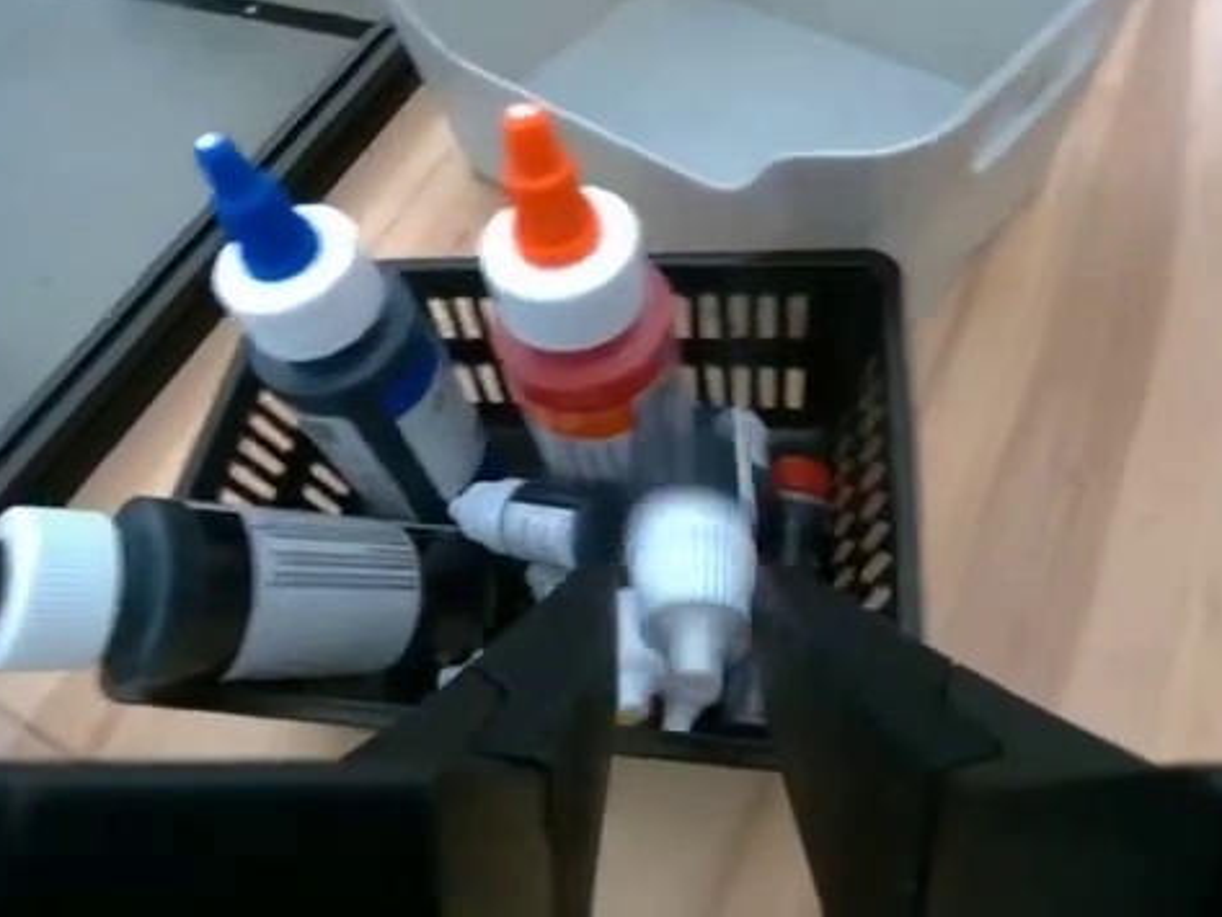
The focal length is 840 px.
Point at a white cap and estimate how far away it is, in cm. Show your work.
Position in the image: (65, 559)
Edge pixels: (42, 668), (56, 511)
Size in pixels = sqrt((56 - 42)^2 + (668 - 511)^2) = 158 px
Real size ≈ 2.6 cm
Depth = focal length * real size / size in pixels = 840 * 2.6 / 158 = 13.8 cm
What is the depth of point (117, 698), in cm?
15.0
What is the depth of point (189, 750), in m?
0.209
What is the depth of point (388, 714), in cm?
15.6
